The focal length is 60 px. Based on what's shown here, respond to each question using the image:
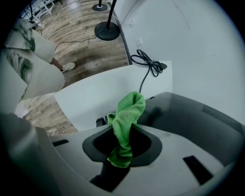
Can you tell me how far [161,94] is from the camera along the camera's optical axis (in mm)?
289

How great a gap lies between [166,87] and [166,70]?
0.347 feet

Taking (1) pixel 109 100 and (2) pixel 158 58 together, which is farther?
(2) pixel 158 58

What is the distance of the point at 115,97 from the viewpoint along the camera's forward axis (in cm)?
21.6

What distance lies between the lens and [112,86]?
0.662 feet

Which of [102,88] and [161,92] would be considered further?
[161,92]

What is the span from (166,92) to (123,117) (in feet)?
1.03

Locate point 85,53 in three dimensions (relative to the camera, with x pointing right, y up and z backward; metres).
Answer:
(-0.573, 0.669, -0.669)

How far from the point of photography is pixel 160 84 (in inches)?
11.25

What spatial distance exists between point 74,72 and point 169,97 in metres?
1.14

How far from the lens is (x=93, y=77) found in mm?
173

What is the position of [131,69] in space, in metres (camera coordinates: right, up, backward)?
(0.033, 0.104, -0.206)

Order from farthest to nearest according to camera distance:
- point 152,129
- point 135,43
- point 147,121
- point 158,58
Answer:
point 135,43, point 158,58, point 147,121, point 152,129

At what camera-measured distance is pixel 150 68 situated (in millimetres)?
228

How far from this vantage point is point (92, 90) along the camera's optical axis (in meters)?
0.18

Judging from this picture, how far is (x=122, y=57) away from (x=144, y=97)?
934 mm

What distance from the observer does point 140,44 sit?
53.2 centimetres

